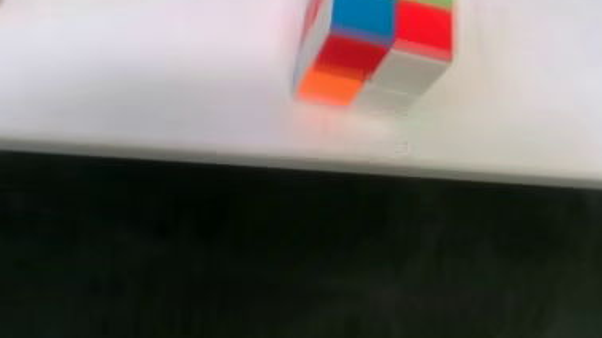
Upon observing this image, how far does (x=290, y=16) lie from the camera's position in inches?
9.76

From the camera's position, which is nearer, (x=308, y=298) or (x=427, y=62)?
(x=427, y=62)

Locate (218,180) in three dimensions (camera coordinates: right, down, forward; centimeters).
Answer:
(-4.8, 0.7, 29.8)

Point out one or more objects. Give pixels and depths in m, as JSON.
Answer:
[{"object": "white shelf", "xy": [125, 61], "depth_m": 0.218}, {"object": "colour cube puzzle", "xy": [375, 21], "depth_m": 0.195}]

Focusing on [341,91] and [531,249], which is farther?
[531,249]

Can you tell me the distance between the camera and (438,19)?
0.665 feet

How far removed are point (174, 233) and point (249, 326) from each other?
0.07m

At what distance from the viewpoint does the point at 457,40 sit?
10.60 inches

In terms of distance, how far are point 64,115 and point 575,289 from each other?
0.31 m

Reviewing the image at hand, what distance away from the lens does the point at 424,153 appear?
24.0 cm

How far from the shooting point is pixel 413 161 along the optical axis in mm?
238

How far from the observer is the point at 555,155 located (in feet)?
0.85

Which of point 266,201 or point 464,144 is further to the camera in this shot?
point 266,201

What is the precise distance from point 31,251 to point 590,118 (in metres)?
0.29

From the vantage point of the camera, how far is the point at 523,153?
0.840 ft

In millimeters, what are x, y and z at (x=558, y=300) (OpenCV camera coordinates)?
(157, 81, 327)

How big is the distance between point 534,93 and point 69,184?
24.7 cm

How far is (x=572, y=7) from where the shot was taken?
0.30 m
